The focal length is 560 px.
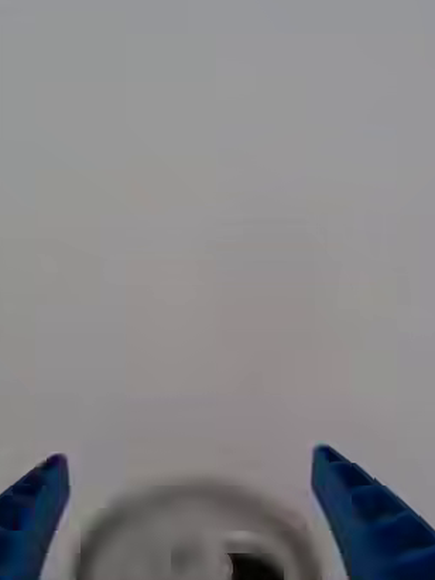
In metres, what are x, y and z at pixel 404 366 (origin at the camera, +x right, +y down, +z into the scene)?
(0.073, 0.030, 0.220)

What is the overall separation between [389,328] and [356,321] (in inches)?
0.50

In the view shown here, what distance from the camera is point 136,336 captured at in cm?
22.6

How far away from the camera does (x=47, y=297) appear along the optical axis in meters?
0.225

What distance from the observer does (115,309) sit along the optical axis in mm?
224

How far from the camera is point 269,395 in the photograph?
22.8cm

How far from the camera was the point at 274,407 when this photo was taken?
229 mm

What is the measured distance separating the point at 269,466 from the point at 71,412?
88 mm

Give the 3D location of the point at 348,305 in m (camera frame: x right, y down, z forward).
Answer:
(0.050, 0.006, 0.216)

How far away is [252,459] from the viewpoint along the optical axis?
236 mm

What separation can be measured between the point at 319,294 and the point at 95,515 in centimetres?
14.5

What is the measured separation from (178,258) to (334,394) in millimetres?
83

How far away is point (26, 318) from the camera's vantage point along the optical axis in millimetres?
228

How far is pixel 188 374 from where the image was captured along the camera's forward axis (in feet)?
0.747

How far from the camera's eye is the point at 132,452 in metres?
0.238

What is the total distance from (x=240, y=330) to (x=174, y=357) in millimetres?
29

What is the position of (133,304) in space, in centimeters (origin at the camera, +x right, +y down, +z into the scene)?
(-3.4, 0.6, 22.3)

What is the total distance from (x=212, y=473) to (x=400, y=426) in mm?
81
